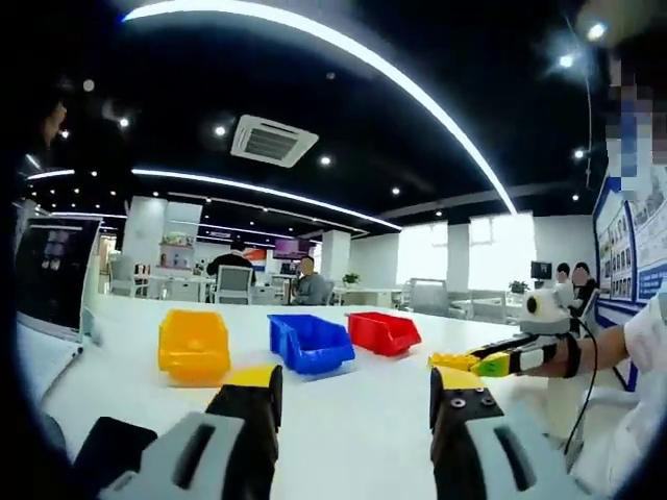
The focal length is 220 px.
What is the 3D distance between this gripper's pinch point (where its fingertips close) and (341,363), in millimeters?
279

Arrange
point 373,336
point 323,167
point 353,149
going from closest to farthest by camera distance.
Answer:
point 373,336 < point 353,149 < point 323,167

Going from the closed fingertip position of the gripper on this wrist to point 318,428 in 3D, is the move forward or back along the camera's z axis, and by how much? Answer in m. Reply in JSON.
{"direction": "forward", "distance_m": 0.071}

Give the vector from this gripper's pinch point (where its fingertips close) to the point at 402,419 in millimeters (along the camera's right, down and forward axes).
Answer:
(68, 133, 94)

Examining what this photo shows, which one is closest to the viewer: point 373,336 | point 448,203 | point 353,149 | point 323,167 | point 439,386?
point 439,386

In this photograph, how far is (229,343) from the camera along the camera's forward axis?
435 millimetres

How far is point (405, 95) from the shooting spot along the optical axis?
175.2 cm

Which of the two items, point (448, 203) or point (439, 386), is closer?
point (439, 386)

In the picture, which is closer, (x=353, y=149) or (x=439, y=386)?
(x=439, y=386)

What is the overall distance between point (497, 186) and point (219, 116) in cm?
411.6

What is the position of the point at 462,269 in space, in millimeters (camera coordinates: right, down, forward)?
(2597, -1, 4602)

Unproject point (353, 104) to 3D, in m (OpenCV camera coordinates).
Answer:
(0.051, -1.856, 1.973)

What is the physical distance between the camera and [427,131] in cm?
233.5

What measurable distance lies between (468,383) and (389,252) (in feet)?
19.758

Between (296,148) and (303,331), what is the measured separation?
100.85 inches

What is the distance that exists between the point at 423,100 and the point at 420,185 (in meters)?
2.513

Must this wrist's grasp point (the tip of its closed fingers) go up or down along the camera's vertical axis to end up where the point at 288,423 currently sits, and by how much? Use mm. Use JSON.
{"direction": "down", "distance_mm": 123}

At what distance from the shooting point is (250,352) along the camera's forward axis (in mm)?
404

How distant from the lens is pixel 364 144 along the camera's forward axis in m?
2.766

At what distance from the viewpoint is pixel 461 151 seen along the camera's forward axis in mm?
2618

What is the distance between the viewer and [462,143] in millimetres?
1990

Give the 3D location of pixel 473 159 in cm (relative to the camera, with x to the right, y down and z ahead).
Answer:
(163.2, -143.6, 229.1)

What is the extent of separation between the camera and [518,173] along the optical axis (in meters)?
2.647

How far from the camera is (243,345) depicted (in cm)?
44.2

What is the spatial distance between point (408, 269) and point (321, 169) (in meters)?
3.416

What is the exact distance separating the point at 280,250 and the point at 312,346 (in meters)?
3.251

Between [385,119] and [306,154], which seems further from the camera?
[306,154]
